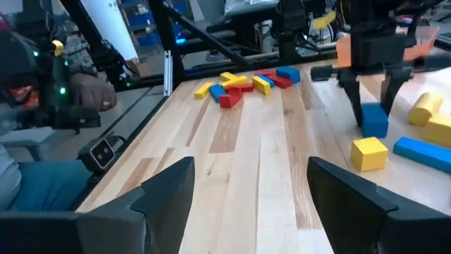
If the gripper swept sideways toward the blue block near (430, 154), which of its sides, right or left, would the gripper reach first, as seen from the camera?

left

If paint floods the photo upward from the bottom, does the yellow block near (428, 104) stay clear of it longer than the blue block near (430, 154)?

yes

